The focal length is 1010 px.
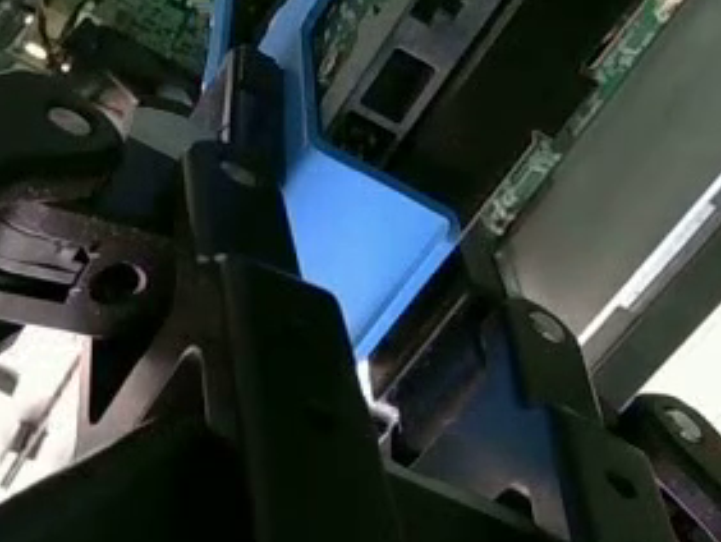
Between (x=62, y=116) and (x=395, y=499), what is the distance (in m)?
0.054

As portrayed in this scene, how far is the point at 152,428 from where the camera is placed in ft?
0.280

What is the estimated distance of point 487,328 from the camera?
0.132 m

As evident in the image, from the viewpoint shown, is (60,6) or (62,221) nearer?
(62,221)

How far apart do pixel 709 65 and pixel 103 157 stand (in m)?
0.331

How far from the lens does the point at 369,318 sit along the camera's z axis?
5.61 inches

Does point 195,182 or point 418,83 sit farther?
point 418,83

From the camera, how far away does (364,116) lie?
14.0 centimetres

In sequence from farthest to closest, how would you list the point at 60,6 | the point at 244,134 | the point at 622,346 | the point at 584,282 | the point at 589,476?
1. the point at 60,6
2. the point at 584,282
3. the point at 622,346
4. the point at 244,134
5. the point at 589,476

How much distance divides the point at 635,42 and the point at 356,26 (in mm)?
336

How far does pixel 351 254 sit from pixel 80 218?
0.044 meters

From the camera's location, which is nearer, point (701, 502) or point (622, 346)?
point (701, 502)

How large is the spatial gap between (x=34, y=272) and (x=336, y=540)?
0.157 ft

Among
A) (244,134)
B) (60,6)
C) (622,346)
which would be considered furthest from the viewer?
(60,6)

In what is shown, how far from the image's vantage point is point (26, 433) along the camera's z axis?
0.574 metres

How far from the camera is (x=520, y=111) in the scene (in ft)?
0.452

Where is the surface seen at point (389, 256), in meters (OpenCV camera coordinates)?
(0.004, -0.002, 0.137)

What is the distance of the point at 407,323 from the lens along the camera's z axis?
0.141 meters

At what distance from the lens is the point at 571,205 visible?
44.4 cm

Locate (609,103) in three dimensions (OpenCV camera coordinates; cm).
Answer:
(11.2, -7.6, 46.6)

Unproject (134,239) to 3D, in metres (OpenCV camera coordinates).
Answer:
(-0.024, -0.003, 0.107)

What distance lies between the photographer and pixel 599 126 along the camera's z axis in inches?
18.25
